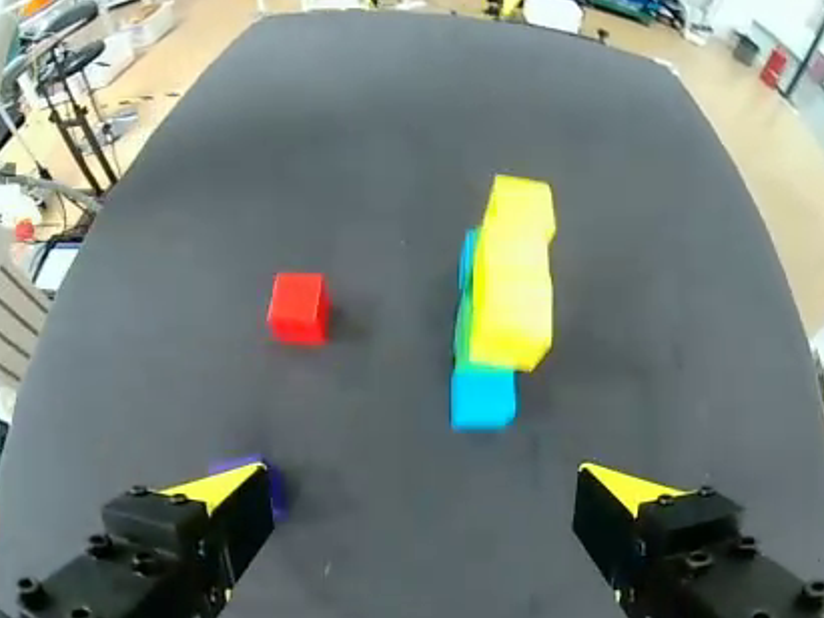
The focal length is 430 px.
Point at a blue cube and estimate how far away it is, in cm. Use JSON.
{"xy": [486, 396], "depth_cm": 21.3}
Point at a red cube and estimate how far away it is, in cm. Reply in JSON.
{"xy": [297, 305], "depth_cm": 22.9}
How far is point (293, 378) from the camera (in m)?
0.239
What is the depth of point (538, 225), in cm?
19.3
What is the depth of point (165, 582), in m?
0.050
